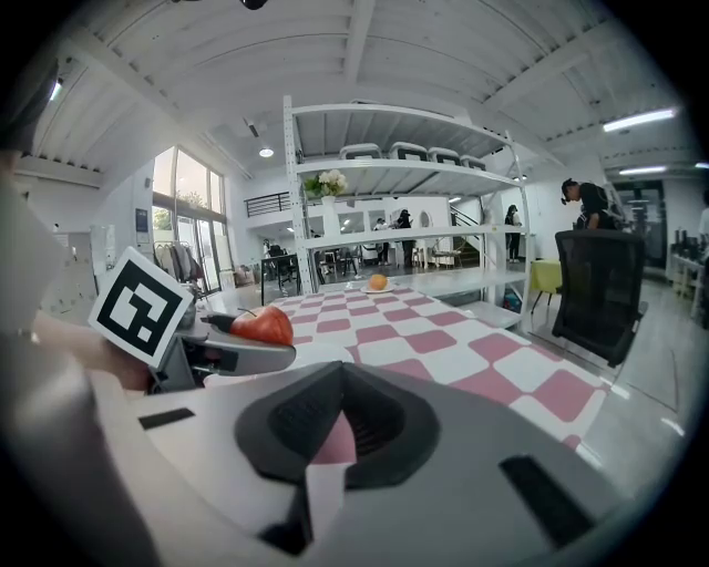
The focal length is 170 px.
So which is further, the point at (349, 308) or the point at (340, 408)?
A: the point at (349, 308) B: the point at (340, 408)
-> A
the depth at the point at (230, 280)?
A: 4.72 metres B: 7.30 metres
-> A
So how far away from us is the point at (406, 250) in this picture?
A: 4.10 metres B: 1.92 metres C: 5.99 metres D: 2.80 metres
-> A
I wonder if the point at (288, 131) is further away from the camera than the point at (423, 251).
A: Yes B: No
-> B
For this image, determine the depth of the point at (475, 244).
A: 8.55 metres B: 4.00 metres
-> B
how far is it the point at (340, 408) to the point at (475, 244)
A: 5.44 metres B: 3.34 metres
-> A
